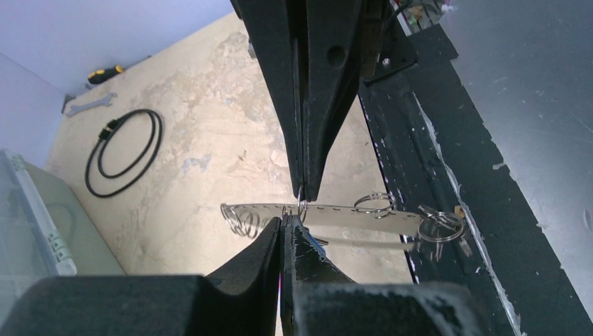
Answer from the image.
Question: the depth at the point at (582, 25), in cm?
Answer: 30.5 cm

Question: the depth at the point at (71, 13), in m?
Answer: 0.653 m

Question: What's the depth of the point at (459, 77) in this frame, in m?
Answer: 0.339 m

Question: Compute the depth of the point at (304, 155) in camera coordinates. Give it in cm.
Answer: 15.4 cm

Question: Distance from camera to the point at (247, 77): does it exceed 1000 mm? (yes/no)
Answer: no

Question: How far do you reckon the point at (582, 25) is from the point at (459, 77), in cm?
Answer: 12.2 cm

